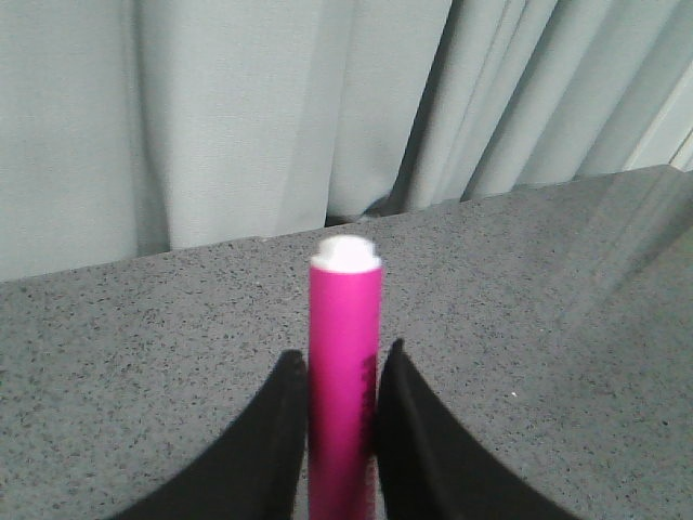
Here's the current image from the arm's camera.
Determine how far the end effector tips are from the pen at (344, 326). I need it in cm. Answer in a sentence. The distance separating the pen at (344, 326) from the fingertips is 2.7 cm.
